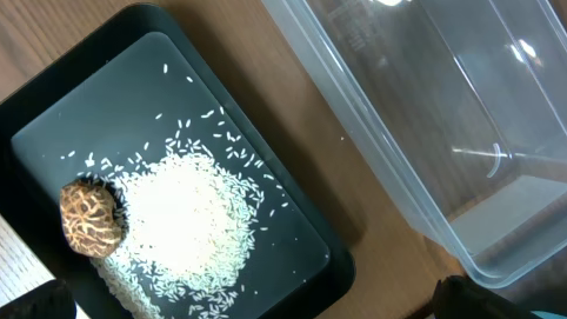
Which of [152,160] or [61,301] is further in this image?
[152,160]

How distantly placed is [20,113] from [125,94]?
0.082m

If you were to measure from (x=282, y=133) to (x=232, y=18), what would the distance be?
10.5 centimetres

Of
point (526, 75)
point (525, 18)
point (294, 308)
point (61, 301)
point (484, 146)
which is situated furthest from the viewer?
point (484, 146)

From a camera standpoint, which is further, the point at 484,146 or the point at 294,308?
the point at 484,146

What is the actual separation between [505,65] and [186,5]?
25.5 centimetres

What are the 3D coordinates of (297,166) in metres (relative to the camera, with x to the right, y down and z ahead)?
(0.011, 0.006, 0.332)

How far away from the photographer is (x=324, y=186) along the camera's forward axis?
0.336 meters

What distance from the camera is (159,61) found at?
1.008 ft

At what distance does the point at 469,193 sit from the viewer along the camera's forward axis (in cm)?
35.4

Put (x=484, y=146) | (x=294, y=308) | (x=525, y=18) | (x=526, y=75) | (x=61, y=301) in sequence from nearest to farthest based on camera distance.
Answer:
(x=61, y=301), (x=525, y=18), (x=526, y=75), (x=294, y=308), (x=484, y=146)

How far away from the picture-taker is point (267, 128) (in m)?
0.326

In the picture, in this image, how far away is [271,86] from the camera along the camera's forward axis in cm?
32.5

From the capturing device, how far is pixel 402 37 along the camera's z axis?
33.6cm

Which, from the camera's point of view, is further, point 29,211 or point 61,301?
point 29,211

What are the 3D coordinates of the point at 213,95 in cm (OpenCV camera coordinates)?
(-5.9, -5.3, 31.5)

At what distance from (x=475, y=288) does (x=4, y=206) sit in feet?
1.058

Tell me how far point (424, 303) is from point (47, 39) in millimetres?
398

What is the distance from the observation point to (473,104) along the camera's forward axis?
34.8 centimetres

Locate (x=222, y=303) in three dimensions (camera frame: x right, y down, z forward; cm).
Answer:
(-5.3, 12.5, 32.7)

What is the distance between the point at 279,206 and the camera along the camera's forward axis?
330 millimetres

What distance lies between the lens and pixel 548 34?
0.842 ft

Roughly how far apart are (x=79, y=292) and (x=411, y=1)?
36.6 cm
